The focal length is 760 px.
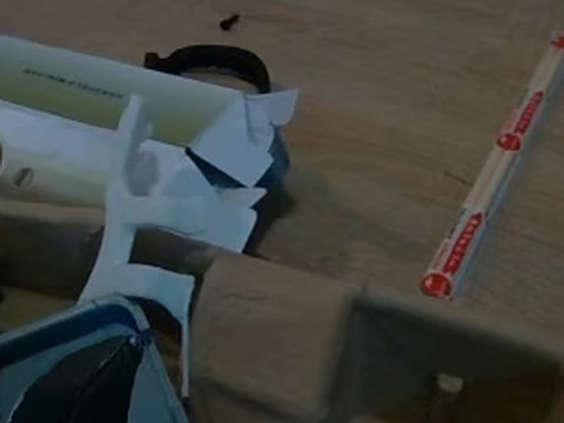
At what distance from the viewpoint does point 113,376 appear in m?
0.09

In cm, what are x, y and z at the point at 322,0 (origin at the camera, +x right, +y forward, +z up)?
(2.2, 42.5, 11.6)

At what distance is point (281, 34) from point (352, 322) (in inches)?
9.39

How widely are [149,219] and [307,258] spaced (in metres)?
0.08

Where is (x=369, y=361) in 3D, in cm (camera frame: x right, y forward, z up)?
(2.4, 20.5, -4.1)

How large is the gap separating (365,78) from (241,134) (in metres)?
0.11

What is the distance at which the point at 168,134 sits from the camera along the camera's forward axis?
27.4 cm

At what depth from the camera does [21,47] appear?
12.66 inches

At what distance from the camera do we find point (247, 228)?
0.25 metres

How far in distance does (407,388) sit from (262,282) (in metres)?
0.05

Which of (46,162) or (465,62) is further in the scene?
(465,62)

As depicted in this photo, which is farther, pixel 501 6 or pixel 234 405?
pixel 501 6

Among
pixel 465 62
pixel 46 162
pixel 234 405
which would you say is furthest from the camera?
pixel 465 62

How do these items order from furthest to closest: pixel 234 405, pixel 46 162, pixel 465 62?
1. pixel 465 62
2. pixel 46 162
3. pixel 234 405

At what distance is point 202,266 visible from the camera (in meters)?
0.20

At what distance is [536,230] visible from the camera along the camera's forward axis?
0.28m

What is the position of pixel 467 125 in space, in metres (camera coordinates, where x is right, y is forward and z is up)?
(0.080, 0.327, 0.037)

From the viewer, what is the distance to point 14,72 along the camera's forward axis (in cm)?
31.0

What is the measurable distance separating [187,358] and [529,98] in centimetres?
21.9

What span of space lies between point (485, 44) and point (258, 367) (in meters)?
0.25

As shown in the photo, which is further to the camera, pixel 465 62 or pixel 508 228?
pixel 465 62

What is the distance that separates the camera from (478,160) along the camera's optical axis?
0.31m

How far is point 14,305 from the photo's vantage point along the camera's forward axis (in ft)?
0.75
